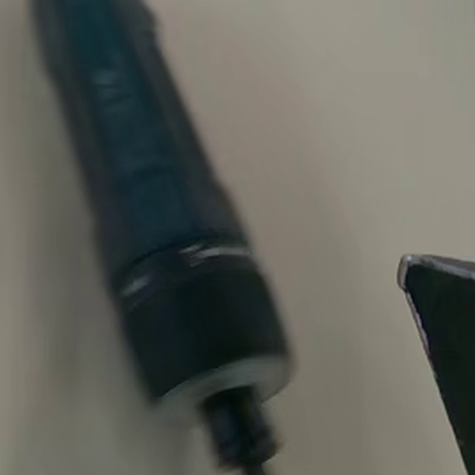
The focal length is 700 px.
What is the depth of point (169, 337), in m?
0.146
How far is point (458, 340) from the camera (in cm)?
8.9
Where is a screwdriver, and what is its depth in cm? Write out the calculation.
Position in the image: (148, 187)
Edges: (112, 301), (250, 249)
Apparent size = √((250 - 112)² + (301 - 249)²) = 147 px
True size ≈ 3.3 cm
Depth = focal length × true size / apparent size = 700 × 3.3 / 147 = 15.7 cm
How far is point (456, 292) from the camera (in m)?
0.089
